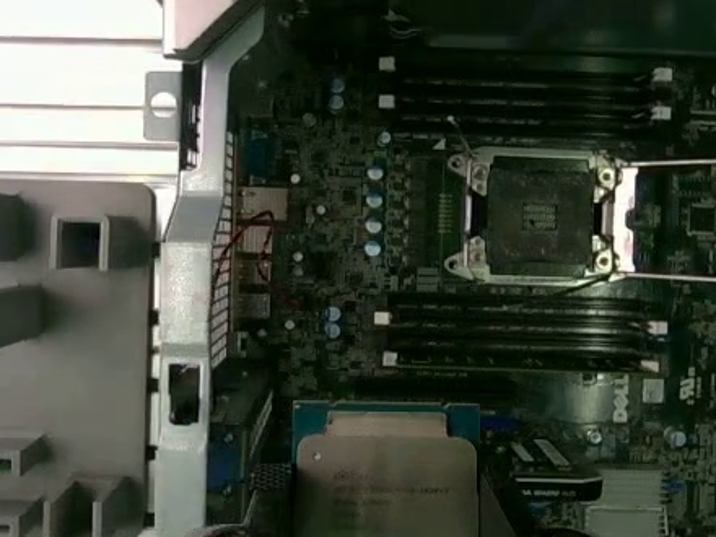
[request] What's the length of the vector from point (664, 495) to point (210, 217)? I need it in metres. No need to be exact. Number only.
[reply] 0.30
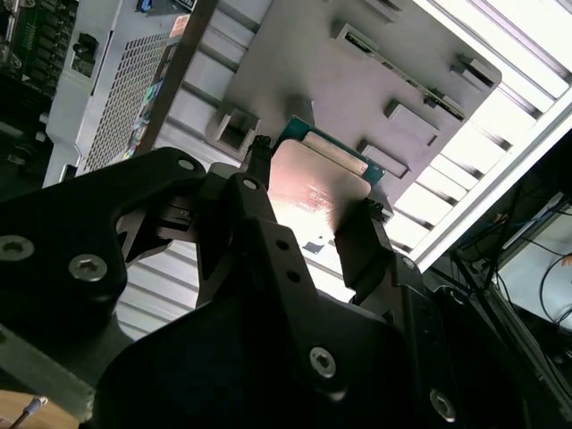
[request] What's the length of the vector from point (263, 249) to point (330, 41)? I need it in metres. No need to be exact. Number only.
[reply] 0.29
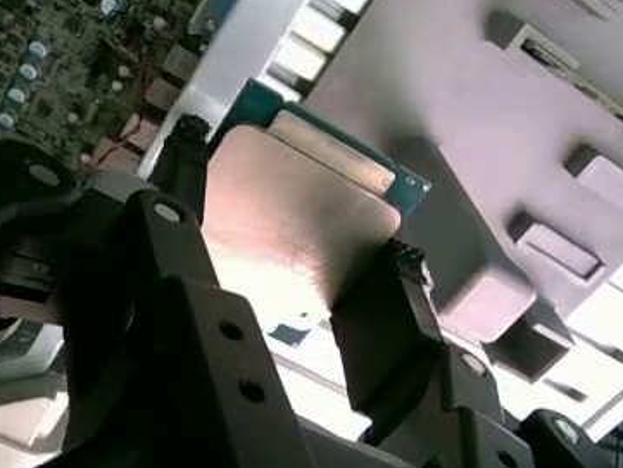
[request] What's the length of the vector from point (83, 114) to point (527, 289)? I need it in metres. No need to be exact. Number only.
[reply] 0.22
